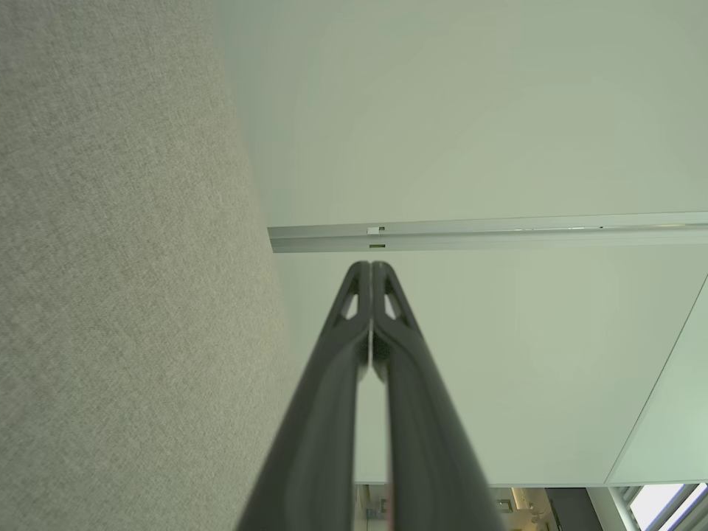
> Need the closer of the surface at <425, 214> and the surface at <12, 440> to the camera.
The surface at <12, 440>
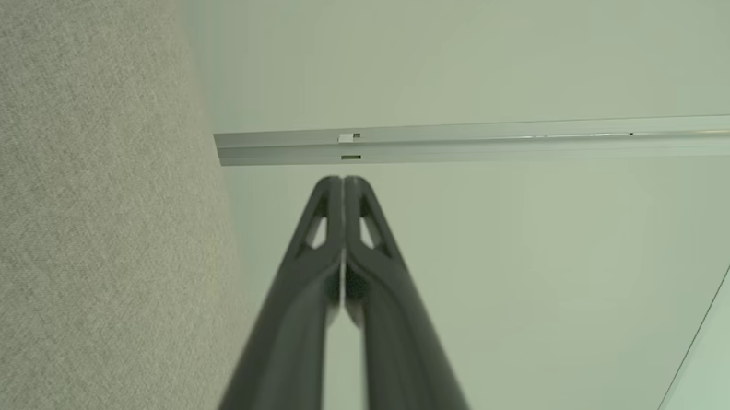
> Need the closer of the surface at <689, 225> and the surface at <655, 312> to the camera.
The surface at <689, 225>
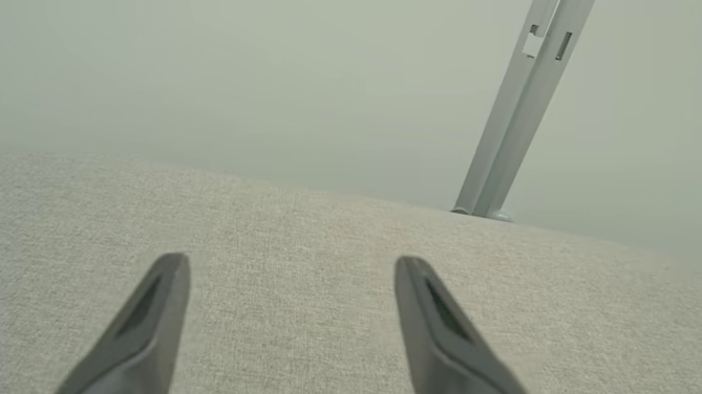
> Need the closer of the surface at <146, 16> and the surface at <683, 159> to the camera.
The surface at <146, 16>
